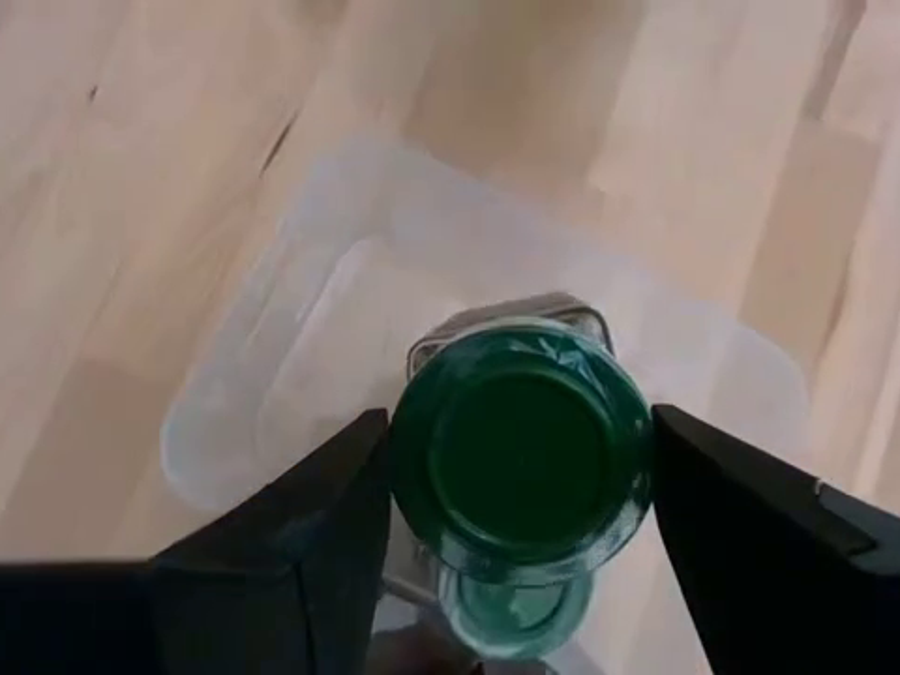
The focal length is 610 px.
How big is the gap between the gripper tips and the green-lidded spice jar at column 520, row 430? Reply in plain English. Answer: Straight-line range from the fingertips to the green-lidded spice jar at column 520, row 430: 1.5 cm.
